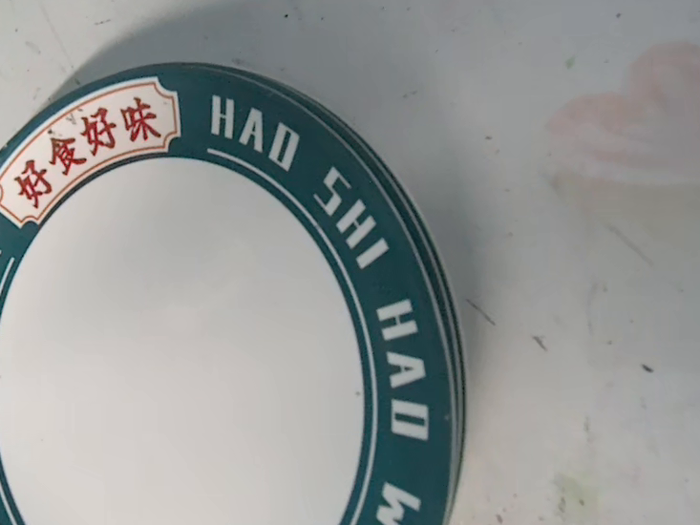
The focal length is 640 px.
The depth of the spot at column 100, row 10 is 23 centimetres.
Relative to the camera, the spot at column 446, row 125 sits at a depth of 19 centimetres.
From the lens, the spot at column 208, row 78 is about 18 centimetres away.
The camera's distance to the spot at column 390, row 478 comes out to 17 centimetres.
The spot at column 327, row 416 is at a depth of 19 centimetres.
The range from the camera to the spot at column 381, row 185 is 17 centimetres.
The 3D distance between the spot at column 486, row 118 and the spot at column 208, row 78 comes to 8 centimetres.
